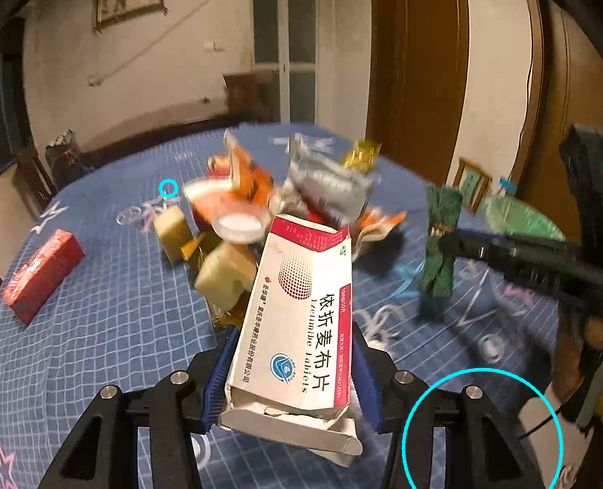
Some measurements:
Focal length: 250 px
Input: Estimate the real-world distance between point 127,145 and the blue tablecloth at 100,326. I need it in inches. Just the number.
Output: 38
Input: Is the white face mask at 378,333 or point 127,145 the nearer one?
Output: white face mask at 378,333
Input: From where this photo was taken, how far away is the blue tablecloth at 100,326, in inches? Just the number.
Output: 6
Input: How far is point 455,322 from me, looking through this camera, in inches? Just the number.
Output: 6
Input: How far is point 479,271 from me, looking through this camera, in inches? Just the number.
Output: 8
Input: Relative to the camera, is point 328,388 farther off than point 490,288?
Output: No
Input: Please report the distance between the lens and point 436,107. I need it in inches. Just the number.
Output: 55
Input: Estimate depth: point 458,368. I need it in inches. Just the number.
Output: 5
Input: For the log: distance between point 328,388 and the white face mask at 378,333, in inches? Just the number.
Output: 3
